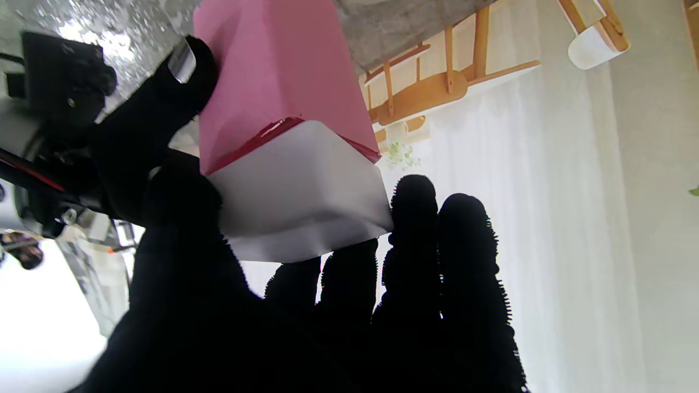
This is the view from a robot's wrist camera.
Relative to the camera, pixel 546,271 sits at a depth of 357 millimetres.
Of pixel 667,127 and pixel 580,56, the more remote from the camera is pixel 580,56.
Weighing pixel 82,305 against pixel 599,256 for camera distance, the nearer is pixel 599,256.
